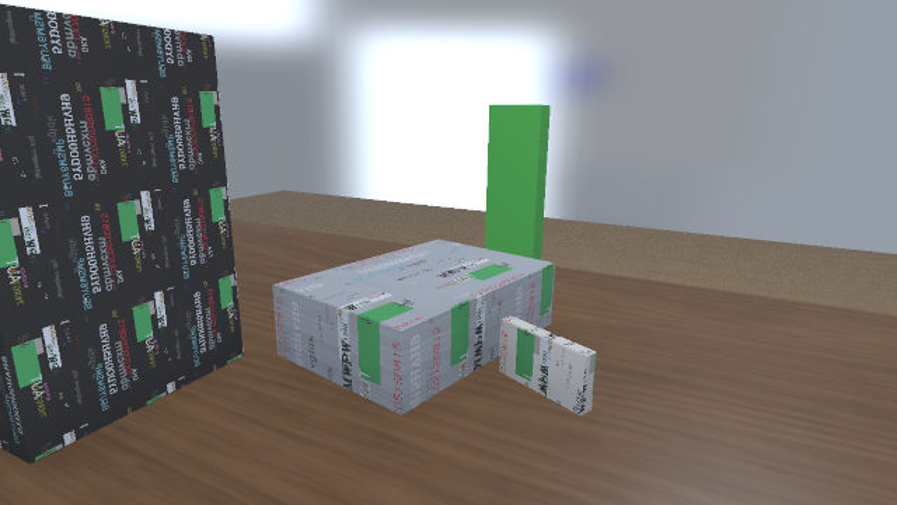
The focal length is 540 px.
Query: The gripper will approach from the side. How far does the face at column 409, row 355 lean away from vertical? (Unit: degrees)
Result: 0 degrees
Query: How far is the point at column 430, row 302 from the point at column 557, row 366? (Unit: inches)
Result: 3.3 in
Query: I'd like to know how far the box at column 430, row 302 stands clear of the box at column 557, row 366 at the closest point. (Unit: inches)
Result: 0.5 in
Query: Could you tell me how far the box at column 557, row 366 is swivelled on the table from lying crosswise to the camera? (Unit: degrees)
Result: 52 degrees
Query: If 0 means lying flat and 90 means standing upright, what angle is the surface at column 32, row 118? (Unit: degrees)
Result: 90 degrees
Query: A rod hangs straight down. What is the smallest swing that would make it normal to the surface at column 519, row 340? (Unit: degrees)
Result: 90 degrees
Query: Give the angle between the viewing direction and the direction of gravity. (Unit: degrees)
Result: 75 degrees
